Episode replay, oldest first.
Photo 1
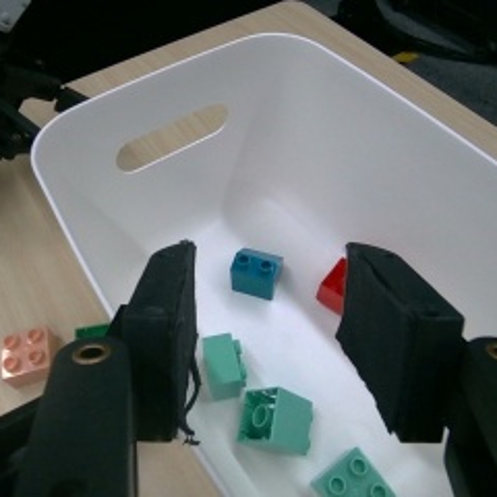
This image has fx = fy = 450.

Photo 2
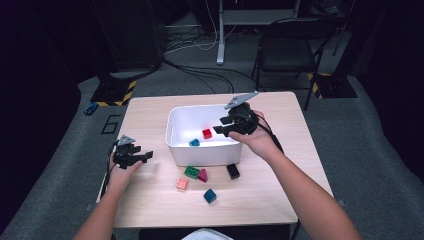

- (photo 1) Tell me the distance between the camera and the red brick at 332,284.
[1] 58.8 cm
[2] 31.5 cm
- [2]
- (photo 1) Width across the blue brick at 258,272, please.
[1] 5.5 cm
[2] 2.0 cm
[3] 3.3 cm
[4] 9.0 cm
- [3]
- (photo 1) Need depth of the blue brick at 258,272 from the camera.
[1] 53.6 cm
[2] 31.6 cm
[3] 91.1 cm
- [2]
